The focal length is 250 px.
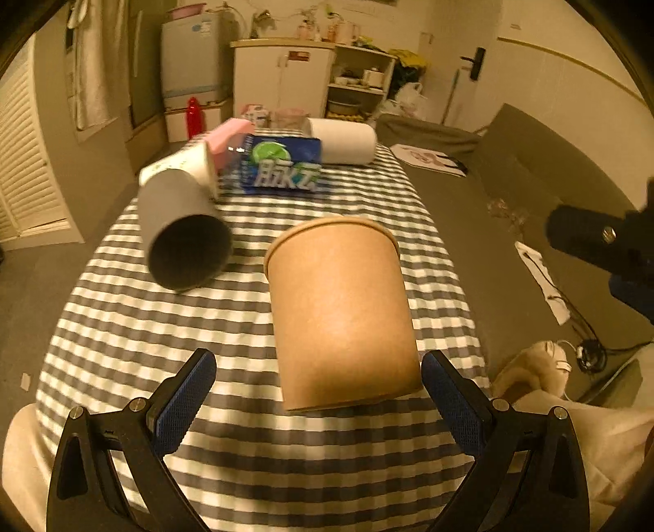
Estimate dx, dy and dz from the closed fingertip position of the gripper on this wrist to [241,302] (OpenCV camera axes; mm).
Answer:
(-58, -18, 58)

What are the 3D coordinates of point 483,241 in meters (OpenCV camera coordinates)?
(0.510, -0.120, 0.645)

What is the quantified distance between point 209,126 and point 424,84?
1.796 metres

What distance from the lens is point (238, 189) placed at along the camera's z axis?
0.285 meters

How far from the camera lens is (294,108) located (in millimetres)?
1607

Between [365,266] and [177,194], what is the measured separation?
0.490ft

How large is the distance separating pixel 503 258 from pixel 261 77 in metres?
1.906

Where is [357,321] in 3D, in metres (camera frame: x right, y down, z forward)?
(0.017, 0.017, 0.106)

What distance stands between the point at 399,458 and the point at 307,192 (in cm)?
28.5

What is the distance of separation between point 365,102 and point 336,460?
234.7cm

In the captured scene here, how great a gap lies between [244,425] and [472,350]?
0.601 ft

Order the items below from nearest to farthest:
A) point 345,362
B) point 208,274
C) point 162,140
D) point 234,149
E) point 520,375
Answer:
point 345,362 → point 208,274 → point 234,149 → point 520,375 → point 162,140

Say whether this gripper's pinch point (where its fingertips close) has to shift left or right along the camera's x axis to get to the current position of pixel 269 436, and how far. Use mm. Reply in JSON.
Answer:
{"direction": "left", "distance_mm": 29}

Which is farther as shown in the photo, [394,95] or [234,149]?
[394,95]

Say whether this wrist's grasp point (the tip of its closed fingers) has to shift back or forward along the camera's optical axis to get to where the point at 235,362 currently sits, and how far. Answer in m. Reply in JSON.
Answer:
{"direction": "forward", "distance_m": 0.026}

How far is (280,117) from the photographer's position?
1477mm

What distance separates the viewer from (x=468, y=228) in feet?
2.203

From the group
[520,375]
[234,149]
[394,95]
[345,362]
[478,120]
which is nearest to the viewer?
[345,362]

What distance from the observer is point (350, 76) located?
157.7 cm

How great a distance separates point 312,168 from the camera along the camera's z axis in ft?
0.822

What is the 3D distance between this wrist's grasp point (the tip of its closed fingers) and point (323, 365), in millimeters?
29

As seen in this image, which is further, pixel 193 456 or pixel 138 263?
pixel 138 263

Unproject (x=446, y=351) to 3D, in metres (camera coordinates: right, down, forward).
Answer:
(0.103, 0.057, 0.177)

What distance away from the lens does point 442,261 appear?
0.245m

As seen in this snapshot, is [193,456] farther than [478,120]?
No

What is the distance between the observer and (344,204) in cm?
28.8

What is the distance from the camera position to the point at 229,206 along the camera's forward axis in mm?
262
